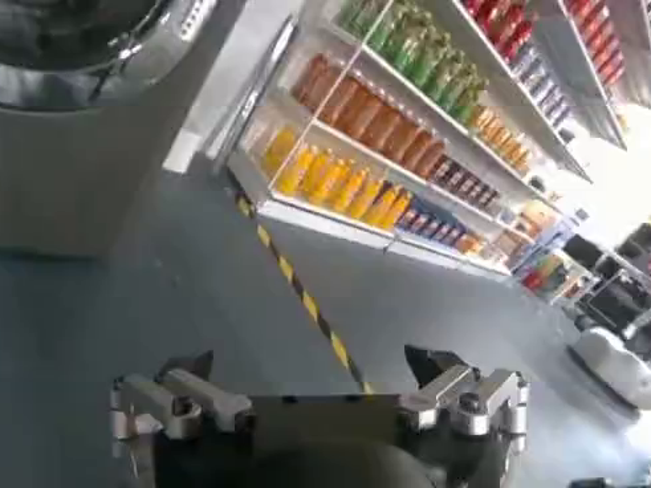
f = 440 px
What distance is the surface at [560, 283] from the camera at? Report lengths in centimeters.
~429.2 centimeters.
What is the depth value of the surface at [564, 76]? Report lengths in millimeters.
~2305 millimeters.
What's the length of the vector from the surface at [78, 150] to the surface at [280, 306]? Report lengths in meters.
~0.745 meters.
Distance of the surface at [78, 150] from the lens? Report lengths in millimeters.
~742 millimeters.
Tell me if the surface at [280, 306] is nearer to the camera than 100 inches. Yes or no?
Yes.
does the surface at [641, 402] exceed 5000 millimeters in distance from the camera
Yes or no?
No.
